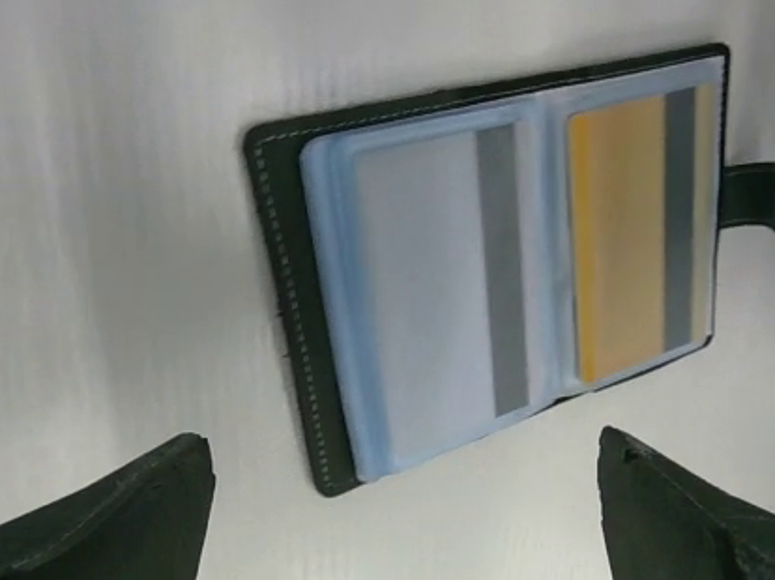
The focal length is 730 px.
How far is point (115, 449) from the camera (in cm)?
18.1
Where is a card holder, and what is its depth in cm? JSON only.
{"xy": [493, 251], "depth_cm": 20.4}
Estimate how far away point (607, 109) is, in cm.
20.7
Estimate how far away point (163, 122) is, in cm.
16.3
